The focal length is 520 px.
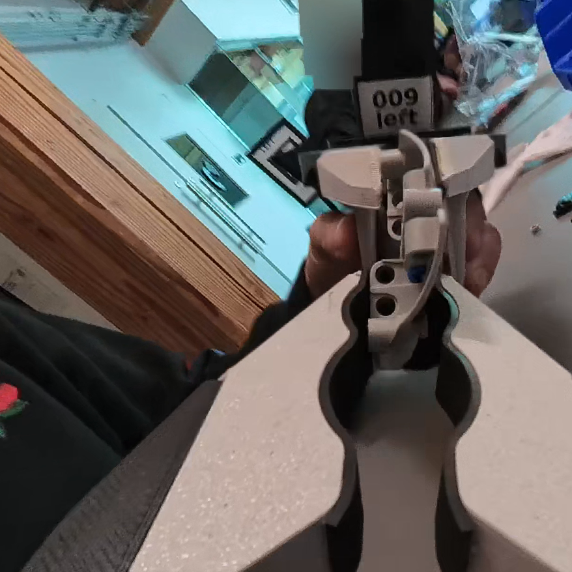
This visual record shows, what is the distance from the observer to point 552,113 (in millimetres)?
594

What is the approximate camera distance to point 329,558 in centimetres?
6.9

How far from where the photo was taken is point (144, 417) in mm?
421

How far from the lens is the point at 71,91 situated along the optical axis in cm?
434.0

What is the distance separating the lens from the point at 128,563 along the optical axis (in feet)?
0.223
